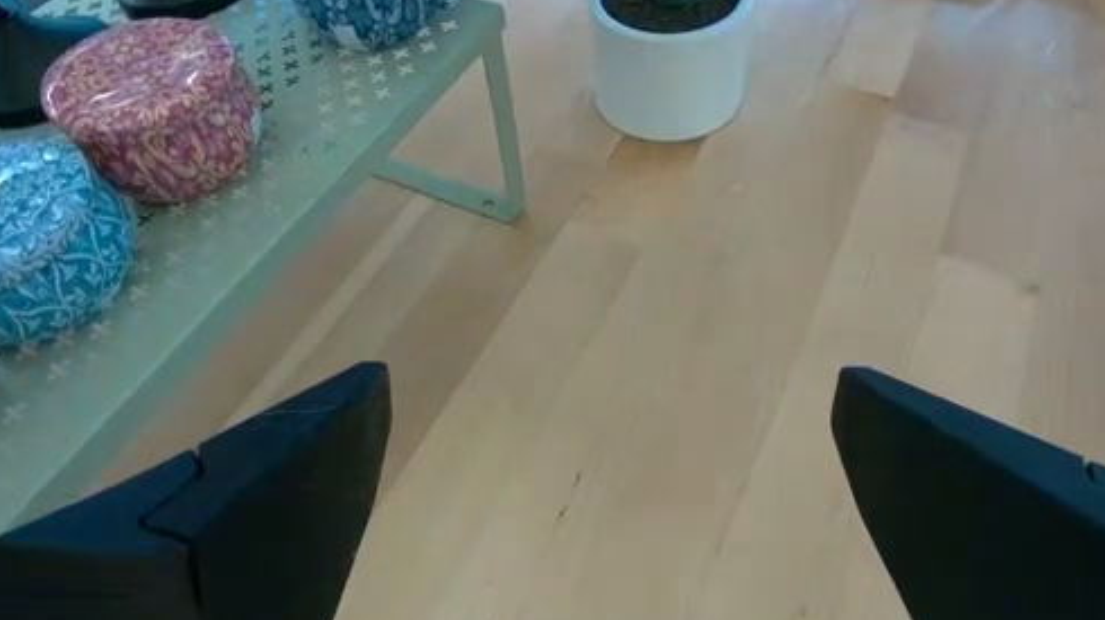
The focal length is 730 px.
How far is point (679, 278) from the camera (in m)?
0.386
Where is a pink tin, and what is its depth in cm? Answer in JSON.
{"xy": [152, 100], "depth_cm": 22.9}
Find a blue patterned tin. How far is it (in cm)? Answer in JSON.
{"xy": [1, 242], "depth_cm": 19.9}
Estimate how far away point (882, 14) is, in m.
0.507
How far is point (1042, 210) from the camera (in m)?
0.390
